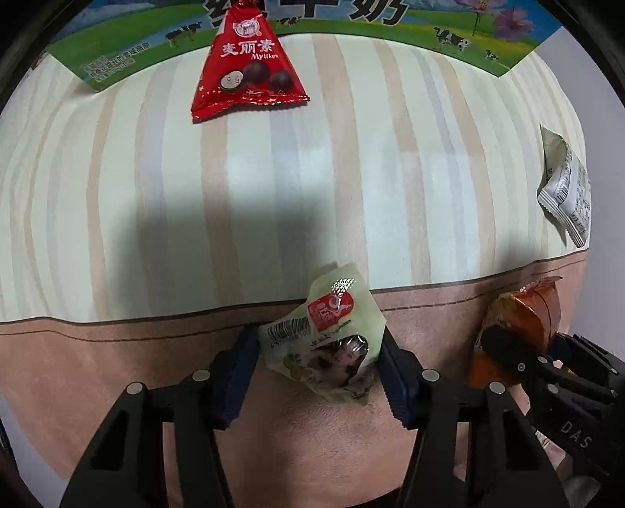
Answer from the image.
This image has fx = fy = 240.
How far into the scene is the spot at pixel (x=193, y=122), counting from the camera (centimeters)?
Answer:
9.4 cm
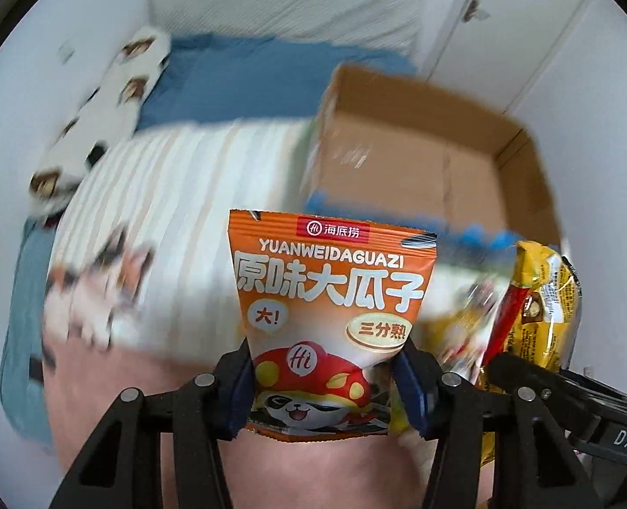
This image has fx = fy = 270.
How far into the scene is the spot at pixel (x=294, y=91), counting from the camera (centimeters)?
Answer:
97.4 cm
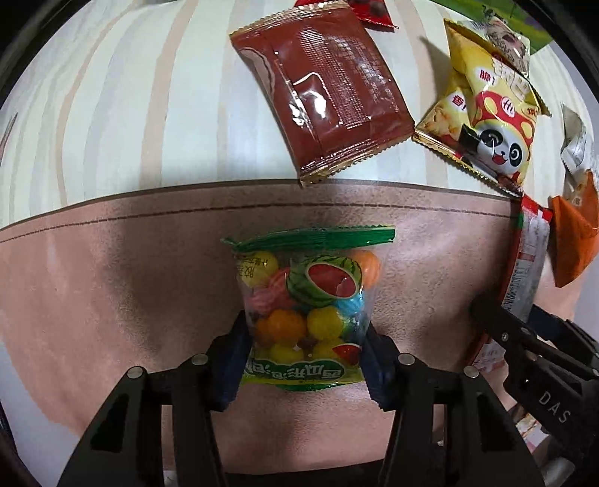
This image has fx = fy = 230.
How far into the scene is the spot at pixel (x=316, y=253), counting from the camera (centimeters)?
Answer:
8.6 cm
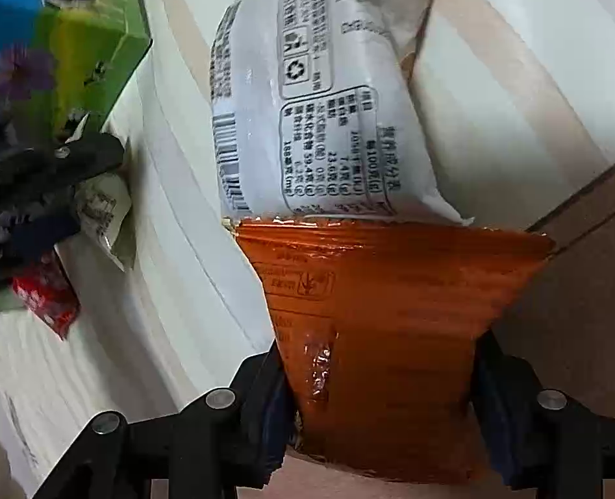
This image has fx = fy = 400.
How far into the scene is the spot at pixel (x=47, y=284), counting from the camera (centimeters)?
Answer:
22.8 cm
